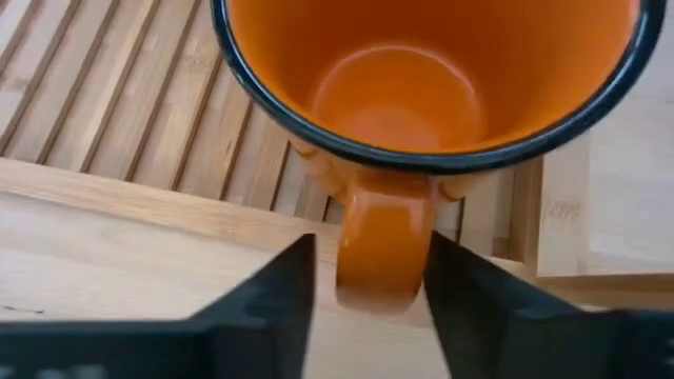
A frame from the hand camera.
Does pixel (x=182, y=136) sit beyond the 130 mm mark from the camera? yes
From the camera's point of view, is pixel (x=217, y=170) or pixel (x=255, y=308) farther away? pixel (x=217, y=170)
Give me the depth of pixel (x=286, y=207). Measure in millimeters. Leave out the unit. 174
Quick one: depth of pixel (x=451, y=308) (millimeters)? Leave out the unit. 83
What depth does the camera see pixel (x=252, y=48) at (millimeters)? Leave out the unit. 88
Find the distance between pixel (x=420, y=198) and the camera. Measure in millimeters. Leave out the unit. 82
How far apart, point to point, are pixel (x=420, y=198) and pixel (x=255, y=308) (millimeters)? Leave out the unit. 45
